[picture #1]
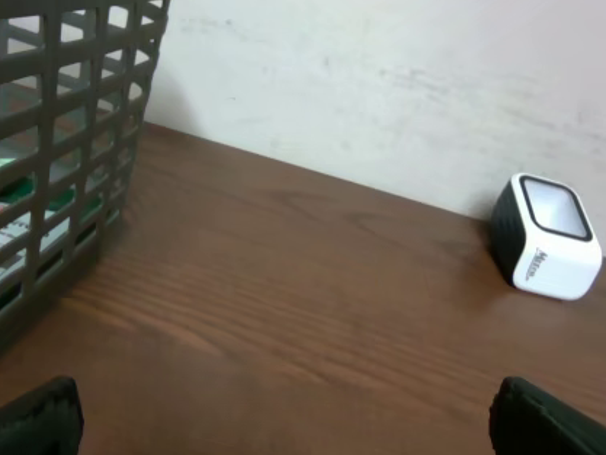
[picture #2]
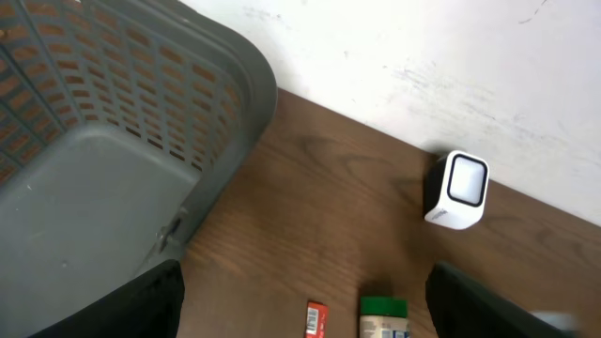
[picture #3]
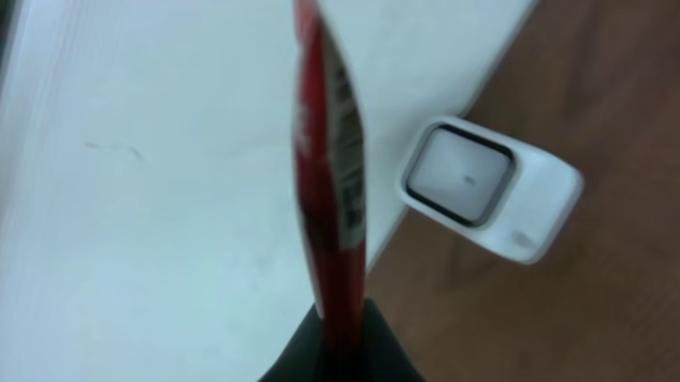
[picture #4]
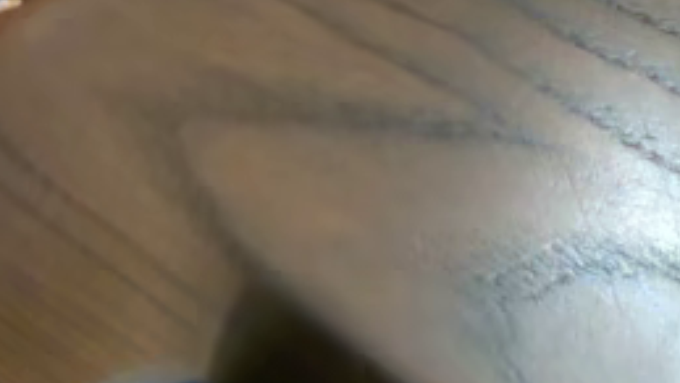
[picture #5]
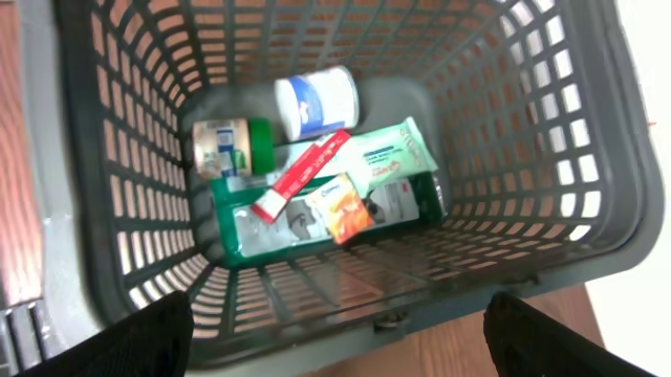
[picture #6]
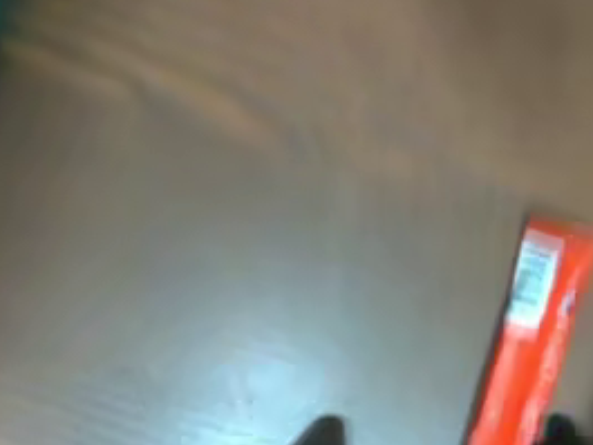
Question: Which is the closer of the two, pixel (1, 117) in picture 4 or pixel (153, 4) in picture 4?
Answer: Pixel (153, 4) in picture 4, by the look of it.

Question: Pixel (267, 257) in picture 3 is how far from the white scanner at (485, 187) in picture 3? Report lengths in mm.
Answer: About 228 mm apart.

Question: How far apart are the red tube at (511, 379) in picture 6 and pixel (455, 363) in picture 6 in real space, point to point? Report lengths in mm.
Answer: It's about 24 mm.

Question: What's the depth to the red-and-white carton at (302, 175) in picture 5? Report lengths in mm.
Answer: It's roughly 429 mm from the lens.

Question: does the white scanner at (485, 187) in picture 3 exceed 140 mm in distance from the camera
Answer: Yes

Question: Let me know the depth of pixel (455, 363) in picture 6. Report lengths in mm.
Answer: Looks like 297 mm.

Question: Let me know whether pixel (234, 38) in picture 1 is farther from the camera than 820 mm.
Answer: No

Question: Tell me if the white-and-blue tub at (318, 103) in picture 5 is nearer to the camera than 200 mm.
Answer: No

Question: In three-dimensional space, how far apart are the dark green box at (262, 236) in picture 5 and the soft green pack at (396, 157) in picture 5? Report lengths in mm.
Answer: approx 203 mm

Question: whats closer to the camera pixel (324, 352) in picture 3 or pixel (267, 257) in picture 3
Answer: I'd say pixel (324, 352) in picture 3.

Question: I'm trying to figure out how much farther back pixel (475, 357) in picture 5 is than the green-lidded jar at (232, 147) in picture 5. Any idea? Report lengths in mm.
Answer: 163 mm.

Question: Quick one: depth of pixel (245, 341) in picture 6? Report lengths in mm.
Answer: 309 mm from the camera.

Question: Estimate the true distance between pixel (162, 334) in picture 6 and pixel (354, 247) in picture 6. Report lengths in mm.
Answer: My estimate is 86 mm.

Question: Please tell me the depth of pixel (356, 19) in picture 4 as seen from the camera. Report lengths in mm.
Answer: About 180 mm.

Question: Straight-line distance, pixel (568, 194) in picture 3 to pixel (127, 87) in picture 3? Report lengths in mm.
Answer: I get 350 mm.

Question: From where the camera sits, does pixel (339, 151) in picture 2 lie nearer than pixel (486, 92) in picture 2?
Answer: No

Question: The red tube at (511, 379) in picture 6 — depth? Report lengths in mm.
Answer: Looks like 287 mm.

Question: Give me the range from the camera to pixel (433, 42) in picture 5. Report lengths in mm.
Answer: 427 mm or so.

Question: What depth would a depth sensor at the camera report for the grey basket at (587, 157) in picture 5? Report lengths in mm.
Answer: About 321 mm.

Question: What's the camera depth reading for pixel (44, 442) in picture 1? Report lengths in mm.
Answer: Maybe 79 mm.

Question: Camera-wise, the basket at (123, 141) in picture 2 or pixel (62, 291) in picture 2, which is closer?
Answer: Pixel (62, 291) in picture 2 is nearer.

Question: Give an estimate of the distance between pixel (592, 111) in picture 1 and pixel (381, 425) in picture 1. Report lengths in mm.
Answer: They're about 464 mm apart.

